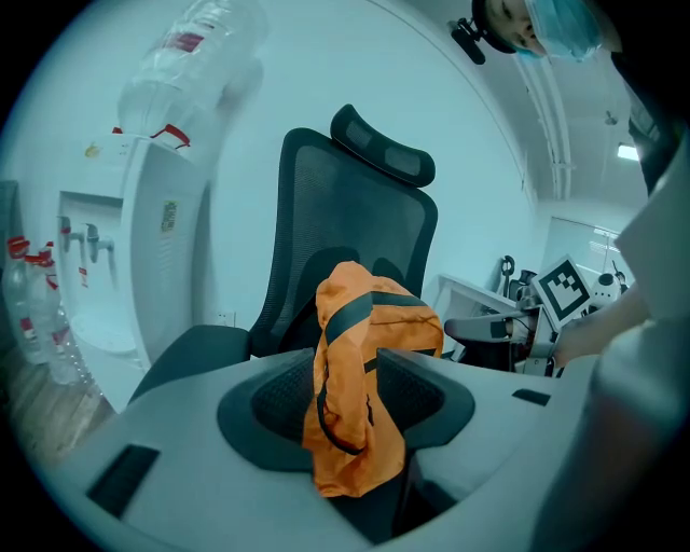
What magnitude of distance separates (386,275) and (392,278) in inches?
1.08

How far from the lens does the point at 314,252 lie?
0.35m

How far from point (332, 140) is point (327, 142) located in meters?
0.01

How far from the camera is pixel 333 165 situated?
0.37m

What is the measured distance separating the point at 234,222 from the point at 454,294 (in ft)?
3.63

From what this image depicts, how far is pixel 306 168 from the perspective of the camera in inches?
13.63

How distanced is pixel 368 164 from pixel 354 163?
4.7 centimetres

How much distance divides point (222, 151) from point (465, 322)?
2.274 feet

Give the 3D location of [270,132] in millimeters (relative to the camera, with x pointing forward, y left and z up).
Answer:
(379, 231, 431)

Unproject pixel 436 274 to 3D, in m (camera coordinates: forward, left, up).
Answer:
(0.868, -0.520, -0.009)

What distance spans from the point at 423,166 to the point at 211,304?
0.86 meters

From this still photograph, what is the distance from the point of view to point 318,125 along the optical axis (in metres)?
0.42

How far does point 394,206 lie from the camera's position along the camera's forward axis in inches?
18.18

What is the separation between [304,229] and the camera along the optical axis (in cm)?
35.3

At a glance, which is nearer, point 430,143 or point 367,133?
point 367,133

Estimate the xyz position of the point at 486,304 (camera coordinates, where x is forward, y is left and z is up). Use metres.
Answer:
(0.645, -0.692, -0.157)

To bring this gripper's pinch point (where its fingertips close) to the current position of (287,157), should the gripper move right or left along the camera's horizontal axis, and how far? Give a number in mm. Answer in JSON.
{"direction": "left", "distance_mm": 139}

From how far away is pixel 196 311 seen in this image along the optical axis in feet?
1.47

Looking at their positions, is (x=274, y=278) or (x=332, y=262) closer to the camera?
(x=274, y=278)

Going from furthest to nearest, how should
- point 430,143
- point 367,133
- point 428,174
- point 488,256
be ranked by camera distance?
point 488,256, point 430,143, point 428,174, point 367,133

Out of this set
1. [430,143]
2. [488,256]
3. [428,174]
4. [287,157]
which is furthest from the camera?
[488,256]

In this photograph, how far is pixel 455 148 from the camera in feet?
2.17

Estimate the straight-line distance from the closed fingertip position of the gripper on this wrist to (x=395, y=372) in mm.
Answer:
41

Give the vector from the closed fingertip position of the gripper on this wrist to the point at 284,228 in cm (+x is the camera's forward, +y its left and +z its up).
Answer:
(21.5, 13.8, 14.8)

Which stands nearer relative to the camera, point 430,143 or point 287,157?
point 287,157

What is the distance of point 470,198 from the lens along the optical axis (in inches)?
32.02

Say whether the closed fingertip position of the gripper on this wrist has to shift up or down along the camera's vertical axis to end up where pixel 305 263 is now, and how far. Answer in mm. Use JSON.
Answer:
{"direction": "up", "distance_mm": 73}
